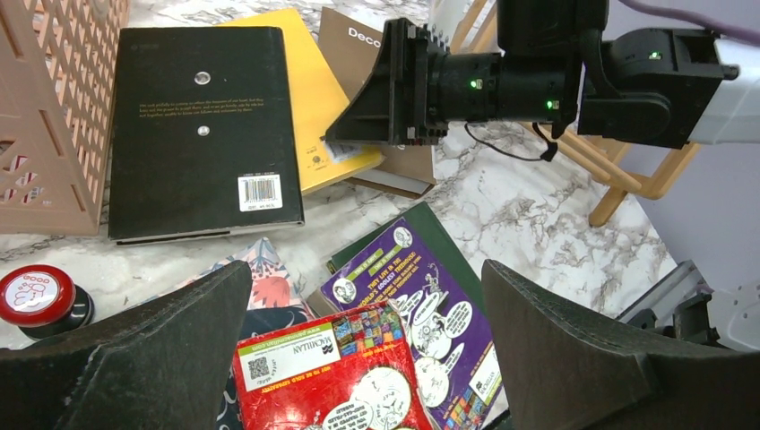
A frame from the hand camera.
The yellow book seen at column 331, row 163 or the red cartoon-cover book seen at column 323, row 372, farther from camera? the yellow book
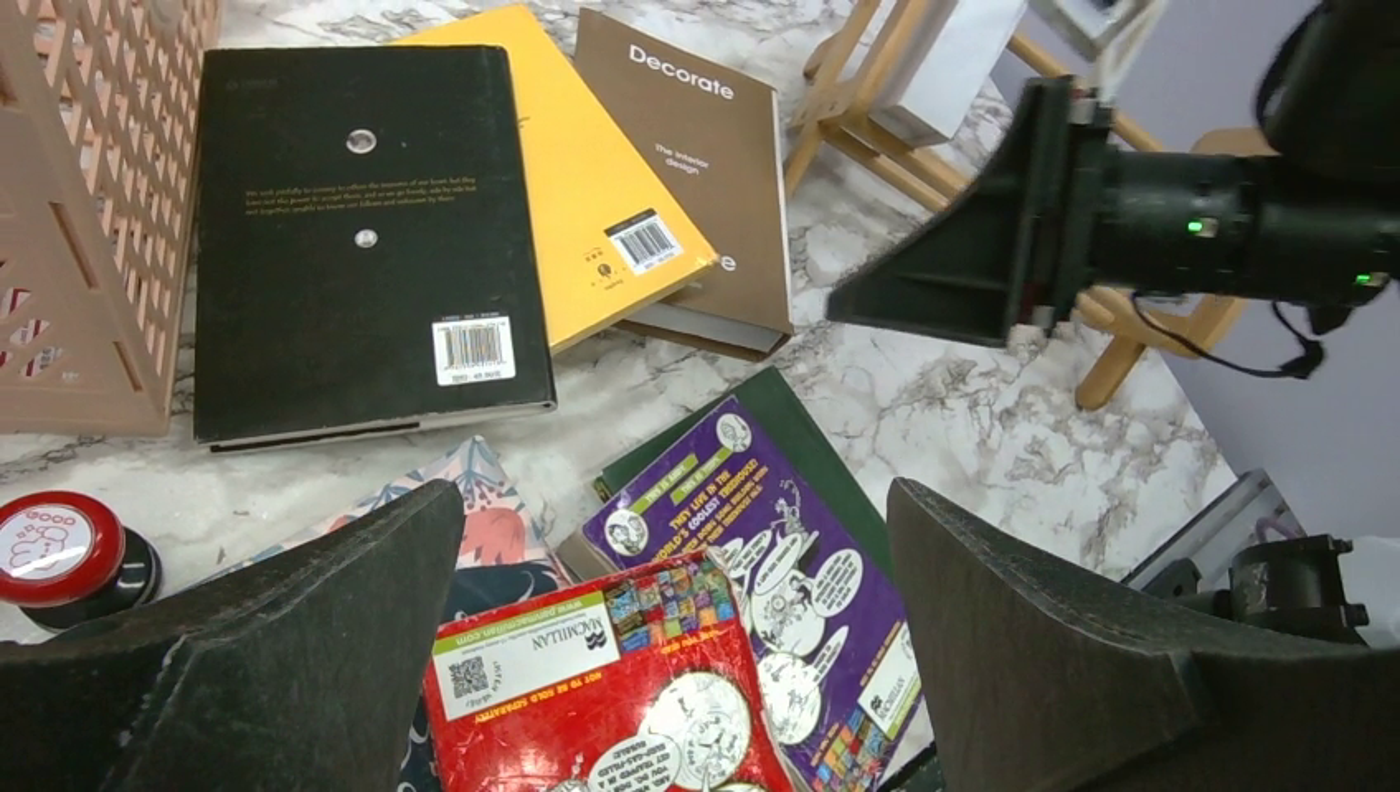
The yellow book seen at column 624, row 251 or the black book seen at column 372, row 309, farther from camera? the yellow book
